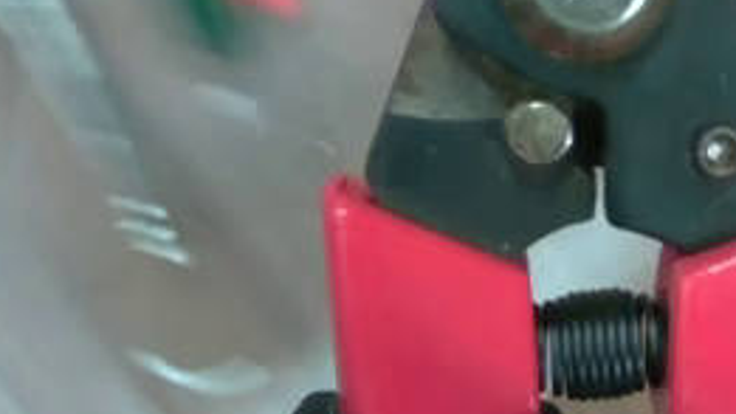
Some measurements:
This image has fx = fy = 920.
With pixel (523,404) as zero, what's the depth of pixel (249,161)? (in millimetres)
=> 224
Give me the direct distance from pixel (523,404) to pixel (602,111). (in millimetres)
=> 28
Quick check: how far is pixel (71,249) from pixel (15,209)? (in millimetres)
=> 22
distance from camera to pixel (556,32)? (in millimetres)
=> 81
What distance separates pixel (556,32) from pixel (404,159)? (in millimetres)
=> 19
